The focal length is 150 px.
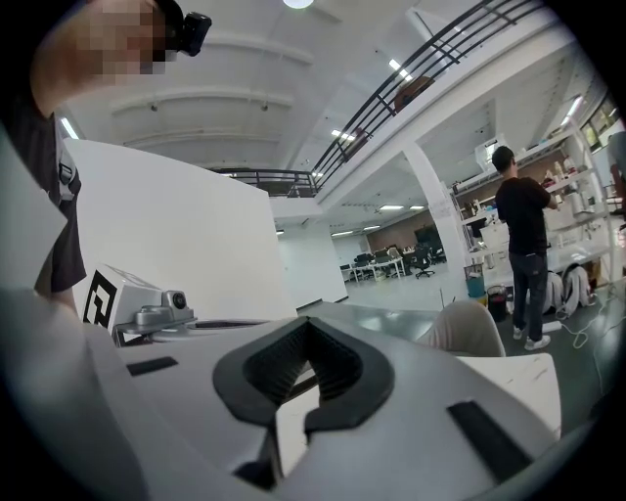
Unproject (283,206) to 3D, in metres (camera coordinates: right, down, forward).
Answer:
(-0.650, -0.918, 3.251)

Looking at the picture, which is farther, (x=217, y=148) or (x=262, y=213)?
(x=217, y=148)

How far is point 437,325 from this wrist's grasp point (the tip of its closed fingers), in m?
0.899

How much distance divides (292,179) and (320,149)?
2772mm

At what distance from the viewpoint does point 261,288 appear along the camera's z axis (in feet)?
3.901

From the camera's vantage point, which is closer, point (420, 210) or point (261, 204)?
point (261, 204)

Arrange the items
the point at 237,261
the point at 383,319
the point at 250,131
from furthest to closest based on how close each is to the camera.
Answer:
the point at 250,131
the point at 383,319
the point at 237,261

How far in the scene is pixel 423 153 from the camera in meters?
1.490

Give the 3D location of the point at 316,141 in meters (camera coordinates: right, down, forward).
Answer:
(0.178, -4.157, 5.072)

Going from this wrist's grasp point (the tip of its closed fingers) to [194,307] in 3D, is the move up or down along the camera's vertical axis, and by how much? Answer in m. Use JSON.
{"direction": "down", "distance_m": 0.378}

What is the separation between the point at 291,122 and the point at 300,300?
18.608ft

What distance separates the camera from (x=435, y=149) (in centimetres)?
197.4

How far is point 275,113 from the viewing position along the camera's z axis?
12.449ft

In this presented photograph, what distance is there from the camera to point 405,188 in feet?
11.358

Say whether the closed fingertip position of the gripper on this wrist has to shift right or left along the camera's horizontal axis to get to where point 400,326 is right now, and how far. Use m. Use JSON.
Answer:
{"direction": "right", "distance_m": 1.265}

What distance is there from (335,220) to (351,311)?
3.258 meters

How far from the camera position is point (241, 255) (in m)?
1.167

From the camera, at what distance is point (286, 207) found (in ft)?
10.722

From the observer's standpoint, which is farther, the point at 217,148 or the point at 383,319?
the point at 217,148

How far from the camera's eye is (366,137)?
2.356 m

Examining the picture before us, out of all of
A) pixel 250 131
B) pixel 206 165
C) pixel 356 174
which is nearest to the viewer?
pixel 356 174

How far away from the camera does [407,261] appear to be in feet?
17.040

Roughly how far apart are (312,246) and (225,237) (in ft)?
12.184

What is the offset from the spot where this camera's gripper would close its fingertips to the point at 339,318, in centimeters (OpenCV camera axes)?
(59.0, 142.7, 277.2)

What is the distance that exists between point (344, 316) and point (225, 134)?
21.210 ft

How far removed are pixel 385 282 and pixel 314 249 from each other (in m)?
2.947

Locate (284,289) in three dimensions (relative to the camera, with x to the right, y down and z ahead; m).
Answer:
(-0.251, 0.378, 1.300)
